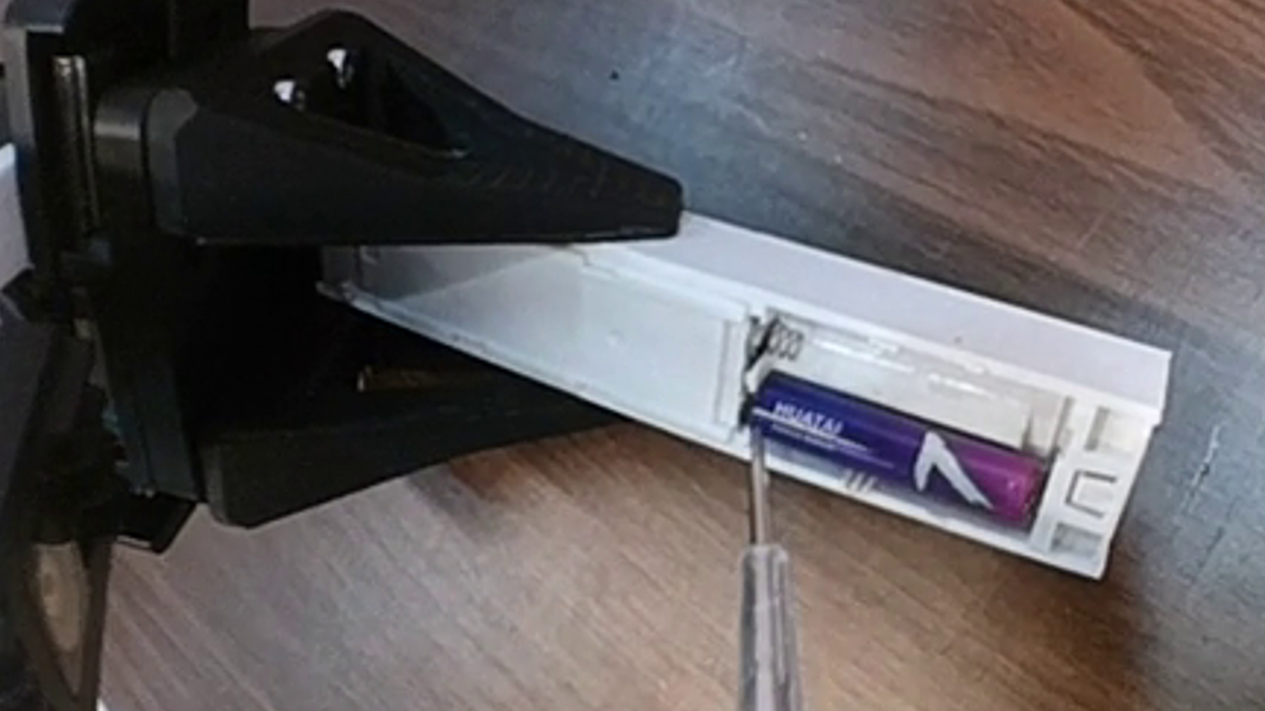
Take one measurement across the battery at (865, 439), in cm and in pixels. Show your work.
Physical size ≈ 4.4 cm
Opposite edges: (752, 402), (1039, 497)
Size in the image = √((1039 − 752)² + (497 − 402)²) = 302 px
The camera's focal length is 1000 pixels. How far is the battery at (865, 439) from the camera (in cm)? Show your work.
Distance = focal length × physical size ÷ size in the image = 1000 × 4.4 ÷ 302 = 14.6 cm
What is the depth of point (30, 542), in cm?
7.8
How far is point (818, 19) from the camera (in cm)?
18.4
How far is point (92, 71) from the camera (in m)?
0.120
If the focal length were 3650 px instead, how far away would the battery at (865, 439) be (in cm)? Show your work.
Distance = focal length × physical size ÷ size in the image = 3650 × 4.4 ÷ 302 = 53.2 cm
